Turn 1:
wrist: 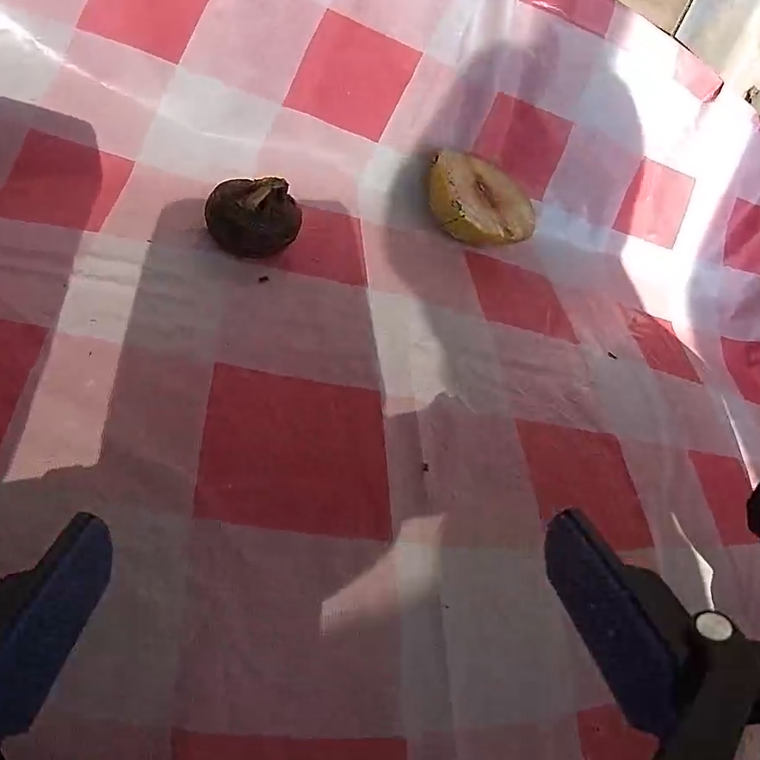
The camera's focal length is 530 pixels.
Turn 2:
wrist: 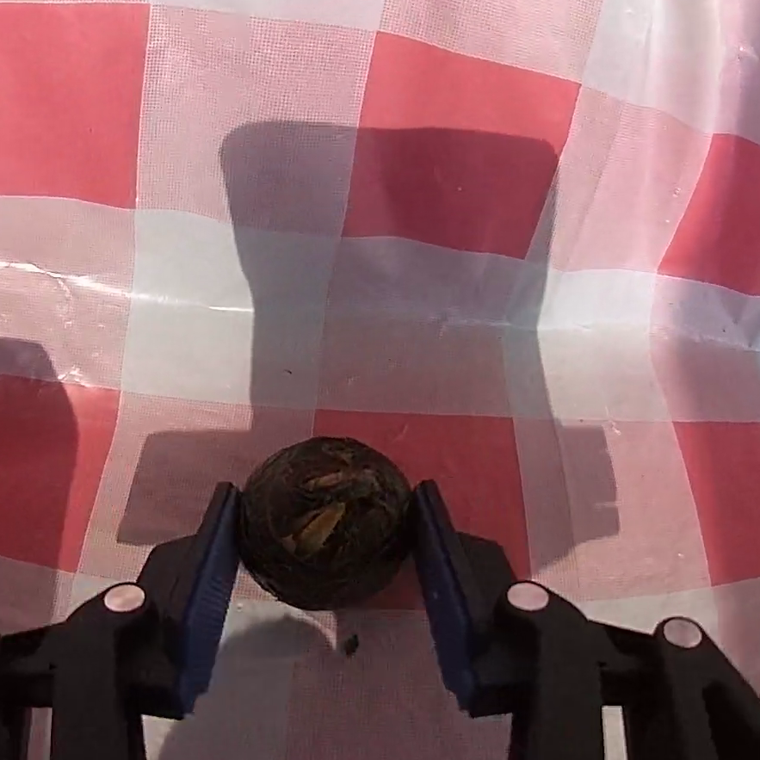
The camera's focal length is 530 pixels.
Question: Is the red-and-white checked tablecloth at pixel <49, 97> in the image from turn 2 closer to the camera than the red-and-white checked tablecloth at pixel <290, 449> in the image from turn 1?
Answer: Yes.

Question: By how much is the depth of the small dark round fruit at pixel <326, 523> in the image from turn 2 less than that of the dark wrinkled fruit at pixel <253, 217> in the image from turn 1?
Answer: 9.6 centimetres.

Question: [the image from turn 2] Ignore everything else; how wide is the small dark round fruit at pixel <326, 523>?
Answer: 3.4 centimetres.

